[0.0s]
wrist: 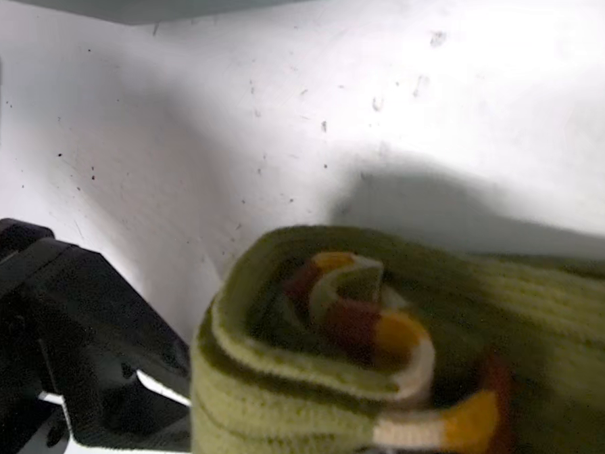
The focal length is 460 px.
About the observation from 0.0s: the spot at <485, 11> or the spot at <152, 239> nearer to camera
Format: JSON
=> {"answer": "spot at <485, 11>"}
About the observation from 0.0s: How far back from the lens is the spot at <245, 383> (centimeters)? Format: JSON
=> {"answer_cm": 8.4}
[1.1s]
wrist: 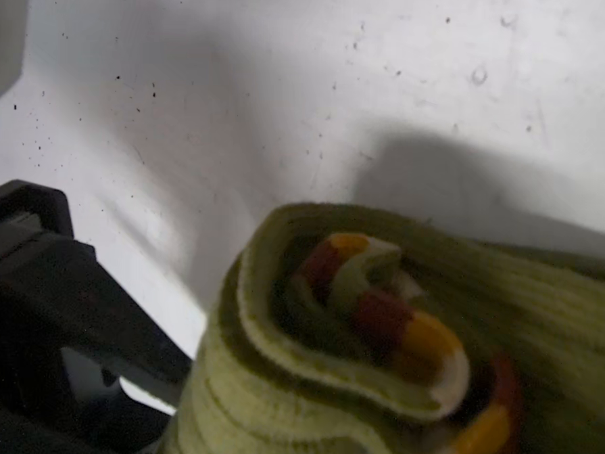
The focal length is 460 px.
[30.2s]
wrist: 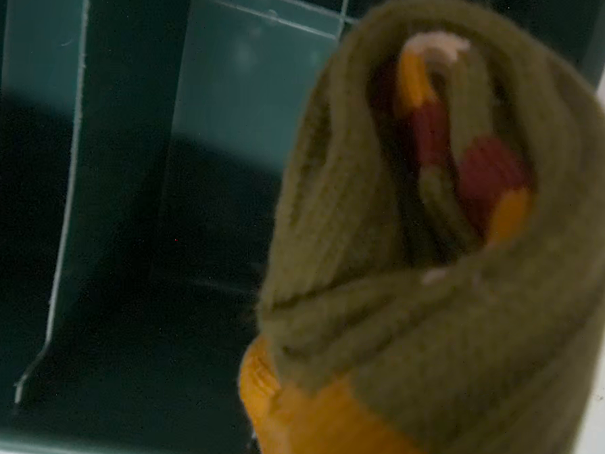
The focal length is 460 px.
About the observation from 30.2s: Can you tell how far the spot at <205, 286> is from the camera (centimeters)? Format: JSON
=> {"answer_cm": 21.1}
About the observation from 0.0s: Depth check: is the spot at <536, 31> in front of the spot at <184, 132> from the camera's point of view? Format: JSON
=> {"answer": true}
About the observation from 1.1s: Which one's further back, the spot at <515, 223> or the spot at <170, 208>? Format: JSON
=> {"answer": "spot at <170, 208>"}
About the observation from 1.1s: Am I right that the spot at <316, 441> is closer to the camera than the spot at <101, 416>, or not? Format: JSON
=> {"answer": true}
